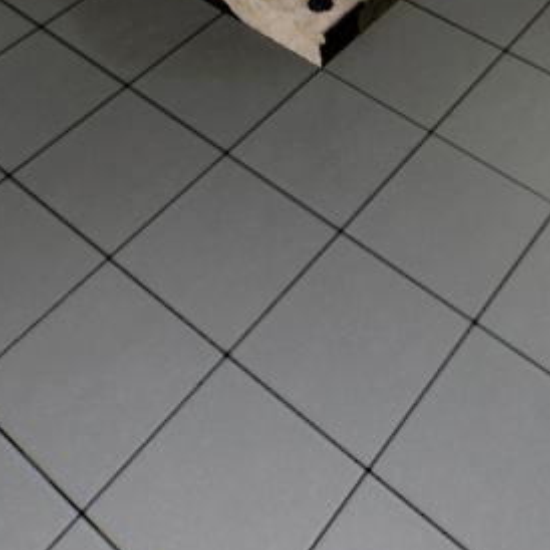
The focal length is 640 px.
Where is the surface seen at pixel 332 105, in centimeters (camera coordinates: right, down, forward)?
(21, -61, 224)

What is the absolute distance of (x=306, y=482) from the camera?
1.71 m

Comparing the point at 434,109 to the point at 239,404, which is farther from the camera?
the point at 434,109

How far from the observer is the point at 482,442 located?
1680 mm

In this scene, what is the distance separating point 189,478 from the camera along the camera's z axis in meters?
1.77

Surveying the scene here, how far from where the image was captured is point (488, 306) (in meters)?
1.83

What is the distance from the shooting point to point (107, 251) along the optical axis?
210 centimetres

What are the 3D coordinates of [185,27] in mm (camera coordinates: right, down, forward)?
(-339, -977, 2508)

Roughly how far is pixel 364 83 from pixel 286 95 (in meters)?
0.29

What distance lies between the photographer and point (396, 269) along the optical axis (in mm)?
1929

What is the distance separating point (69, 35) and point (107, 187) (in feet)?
2.53

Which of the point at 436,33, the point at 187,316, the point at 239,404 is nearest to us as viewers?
the point at 239,404

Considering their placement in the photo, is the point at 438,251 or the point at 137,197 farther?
the point at 137,197

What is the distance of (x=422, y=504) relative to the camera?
164cm

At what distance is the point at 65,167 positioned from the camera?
227cm

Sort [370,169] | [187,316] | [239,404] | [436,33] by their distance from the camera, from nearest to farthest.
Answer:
[239,404] → [187,316] → [370,169] → [436,33]

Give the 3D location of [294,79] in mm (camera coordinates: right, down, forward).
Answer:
(75, -727, 2320)

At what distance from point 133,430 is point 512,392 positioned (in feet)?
3.33

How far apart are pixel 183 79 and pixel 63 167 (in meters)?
0.52

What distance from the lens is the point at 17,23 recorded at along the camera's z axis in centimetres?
262

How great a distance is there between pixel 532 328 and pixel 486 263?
0.78 ft

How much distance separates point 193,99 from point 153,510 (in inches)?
52.8

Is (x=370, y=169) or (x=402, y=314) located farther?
(x=370, y=169)
